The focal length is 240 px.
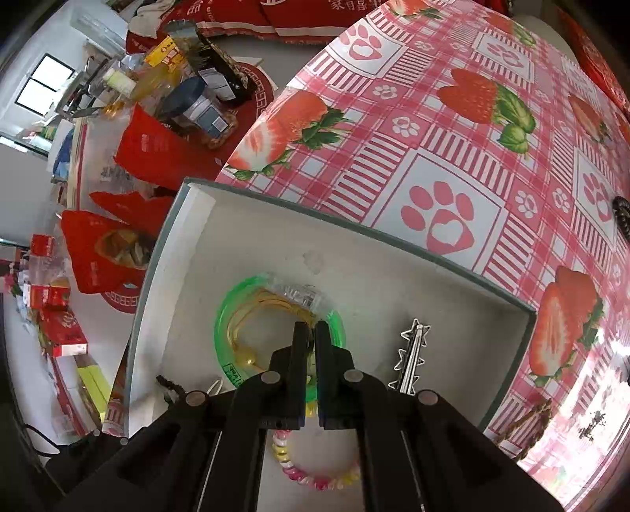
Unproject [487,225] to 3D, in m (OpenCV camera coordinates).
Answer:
(0.106, -0.026, 0.114)

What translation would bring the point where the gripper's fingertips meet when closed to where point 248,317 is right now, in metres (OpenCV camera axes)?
(-0.037, -0.008, 0.009)

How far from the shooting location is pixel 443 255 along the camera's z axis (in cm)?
12.1

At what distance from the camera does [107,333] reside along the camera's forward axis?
0.983m

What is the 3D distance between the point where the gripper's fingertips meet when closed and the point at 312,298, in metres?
0.021

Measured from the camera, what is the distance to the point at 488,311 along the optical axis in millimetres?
103

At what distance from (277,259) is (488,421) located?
145 mm

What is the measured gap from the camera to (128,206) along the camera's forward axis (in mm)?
252

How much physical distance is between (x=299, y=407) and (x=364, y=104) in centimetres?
18.8

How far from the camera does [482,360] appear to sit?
0.101 m

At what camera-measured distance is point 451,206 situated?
122 millimetres

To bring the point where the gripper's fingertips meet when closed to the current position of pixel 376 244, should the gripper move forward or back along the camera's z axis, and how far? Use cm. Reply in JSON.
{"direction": "back", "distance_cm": 2.3}

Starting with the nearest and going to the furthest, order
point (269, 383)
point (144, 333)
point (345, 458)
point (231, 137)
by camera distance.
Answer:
point (269, 383) < point (345, 458) < point (144, 333) < point (231, 137)

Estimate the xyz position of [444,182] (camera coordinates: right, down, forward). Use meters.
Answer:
(0.082, -0.053, 0.124)

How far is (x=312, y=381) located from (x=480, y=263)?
11.8 centimetres

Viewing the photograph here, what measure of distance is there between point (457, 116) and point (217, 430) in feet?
0.723

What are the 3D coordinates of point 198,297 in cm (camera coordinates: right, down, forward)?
(-7.7, 2.0, 15.7)

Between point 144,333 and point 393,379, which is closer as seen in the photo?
point 393,379

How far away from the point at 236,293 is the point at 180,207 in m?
0.067

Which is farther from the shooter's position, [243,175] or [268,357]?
[243,175]

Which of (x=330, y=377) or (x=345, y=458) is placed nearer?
(x=330, y=377)

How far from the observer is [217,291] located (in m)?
0.152

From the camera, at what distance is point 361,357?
0.122 meters

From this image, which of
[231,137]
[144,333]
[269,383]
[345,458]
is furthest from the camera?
[231,137]

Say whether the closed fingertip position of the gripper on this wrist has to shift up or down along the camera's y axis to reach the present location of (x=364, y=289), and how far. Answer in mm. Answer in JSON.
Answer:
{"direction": "up", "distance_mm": 26}

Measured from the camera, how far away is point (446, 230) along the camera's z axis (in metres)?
0.122

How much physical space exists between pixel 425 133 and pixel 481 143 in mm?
42
